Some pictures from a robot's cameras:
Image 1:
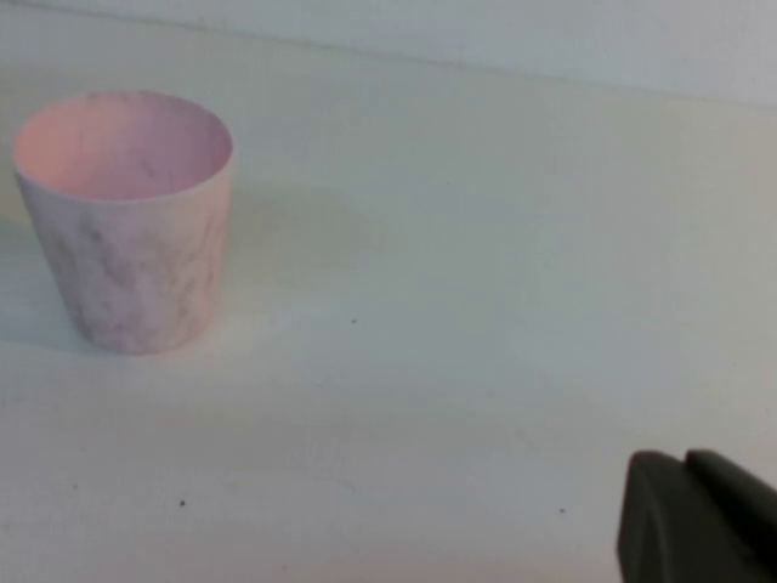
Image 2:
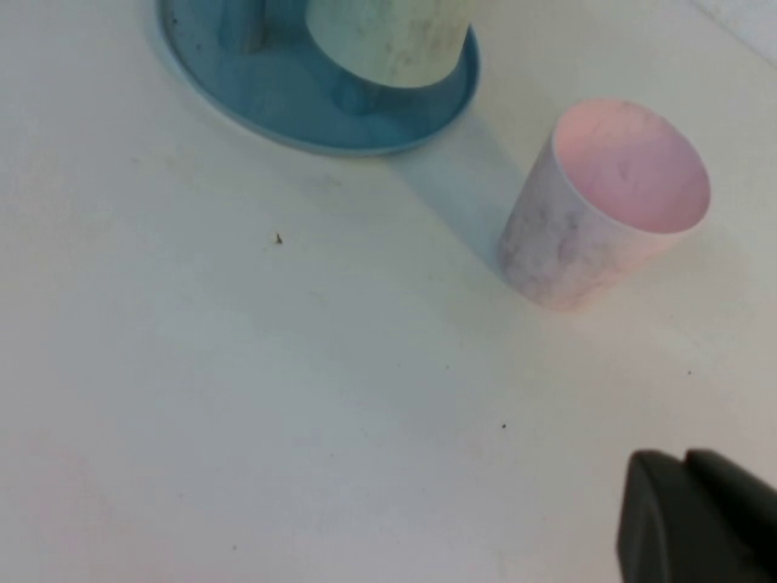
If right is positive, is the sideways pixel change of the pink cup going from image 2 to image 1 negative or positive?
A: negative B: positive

A

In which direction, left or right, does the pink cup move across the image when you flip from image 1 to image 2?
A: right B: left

A

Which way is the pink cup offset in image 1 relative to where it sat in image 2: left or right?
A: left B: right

A

